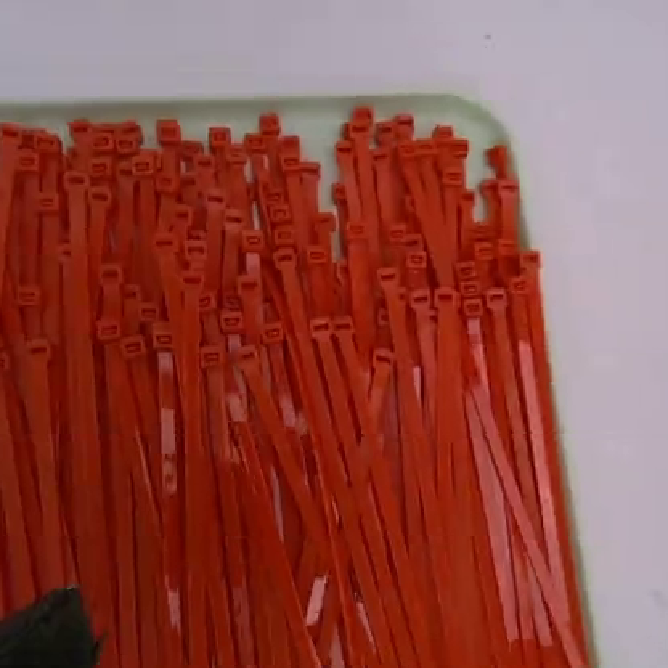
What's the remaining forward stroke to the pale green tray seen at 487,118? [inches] 10.0 in from the fingertips.
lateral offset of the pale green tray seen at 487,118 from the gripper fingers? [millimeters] Roughly 43 mm to the right.
